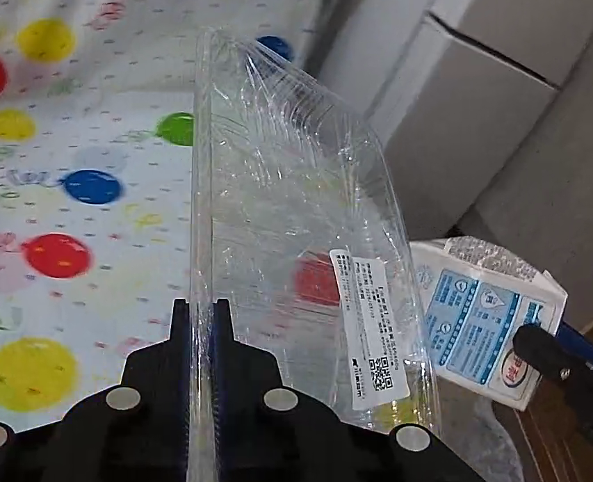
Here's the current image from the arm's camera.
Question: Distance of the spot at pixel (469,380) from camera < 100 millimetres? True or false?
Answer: false

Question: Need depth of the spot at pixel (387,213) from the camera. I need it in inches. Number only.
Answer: 10.5

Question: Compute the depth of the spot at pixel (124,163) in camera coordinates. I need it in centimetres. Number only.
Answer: 31.2

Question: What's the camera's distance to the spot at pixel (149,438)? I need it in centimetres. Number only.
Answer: 7.0

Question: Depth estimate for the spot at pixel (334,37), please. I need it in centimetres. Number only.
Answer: 61.8

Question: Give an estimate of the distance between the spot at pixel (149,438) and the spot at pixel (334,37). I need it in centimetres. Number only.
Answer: 65.7

